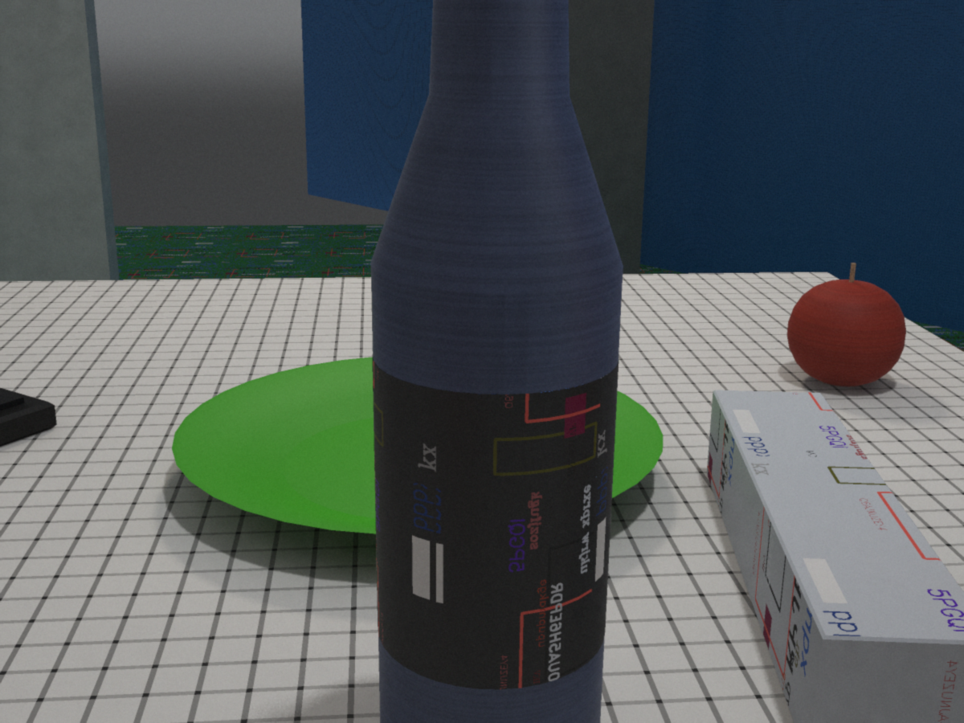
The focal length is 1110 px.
From the look of it, point <521, 295> is 24 cm from the camera.
Of point <568, 703> and point <11, 590>, the one farther from the camera is point <11, 590>.
The distance of point <11, 590> from point <568, 703> is about 22 cm.
The distance from point <610, 701> to point <521, 295> is 15 cm.
From the lens, point <925, 666> is about 29 cm away.
